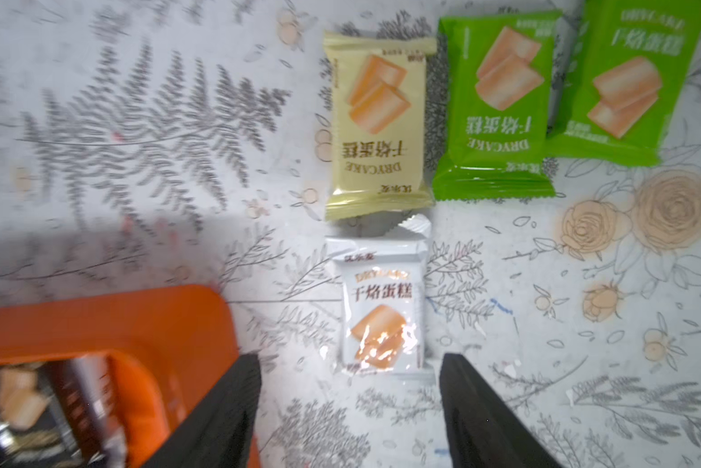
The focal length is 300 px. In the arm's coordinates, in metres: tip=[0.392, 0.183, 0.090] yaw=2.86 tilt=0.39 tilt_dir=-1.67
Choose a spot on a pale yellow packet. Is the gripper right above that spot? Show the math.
Pale yellow packet: pixel (379, 68)
Where the gripper would land: (360, 296)
Gap right in the image ≈ 0.008 m
Gap up in the image ≈ 0.103 m
Image right, in the arm's axes = (cos(yaw), sin(yaw)) = (cos(2.86), sin(2.86)) = (-0.961, 0.278)
Image up, in the arm's axes = (-sin(yaw), cos(yaw)) = (-0.278, -0.961)
Move = gap right * image right + gap up * image up = 0.008 * (-0.961, 0.278) + 0.103 * (-0.278, -0.961) = (-0.036, -0.097) m
Goal = tip + move = (0.392, 0.183) + (-0.036, -0.097) = (0.356, 0.086) m
Length of the move = sqrt((-0.036)^2 + (-0.097)^2) = 0.103 m
Lined up (within 0.02 m)? 0.103 >= 0.02, so no
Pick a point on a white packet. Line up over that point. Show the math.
White packet: pixel (379, 266)
Where the gripper would land: (360, 296)
Gap right in the image ≈ 0.009 m
Gap up in the image ≈ 0.014 m
Image right, in the arm's axes = (cos(yaw), sin(yaw)) = (cos(2.86), sin(2.86)) = (-0.961, 0.278)
Image up, in the arm's axes = (-sin(yaw), cos(yaw)) = (-0.278, -0.961)
Move = gap right * image right + gap up * image up = 0.009 * (-0.961, 0.278) + 0.014 * (-0.278, -0.961) = (-0.013, -0.011) m
Goal = tip + move = (0.392, 0.183) + (-0.013, -0.011) = (0.379, 0.172) m
Length of the move = sqrt((-0.013)^2 + (-0.011)^2) = 0.017 m
Lined up already (within 0.02 m)? 0.017 < 0.02, so yes
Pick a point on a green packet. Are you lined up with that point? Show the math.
Green packet: pixel (646, 0)
Where the gripper would land: (360, 296)
Gap right in the image ≈ 0.121 m
Gap up in the image ≈ 0.128 m
Image right, in the arm's axes = (cos(yaw), sin(yaw)) = (cos(2.86), sin(2.86)) = (-0.961, 0.278)
Image up, in the arm's axes = (-sin(yaw), cos(yaw)) = (-0.278, -0.961)
Move = gap right * image right + gap up * image up = 0.121 * (-0.961, 0.278) + 0.128 * (-0.278, -0.961) = (-0.152, -0.089) m
Goal = tip + move = (0.392, 0.183) + (-0.152, -0.089) = (0.240, 0.094) m
Length of the move = sqrt((-0.152)^2 + (-0.089)^2) = 0.176 m
Lined up (within 0.02 m)? 0.176 >= 0.02, so no
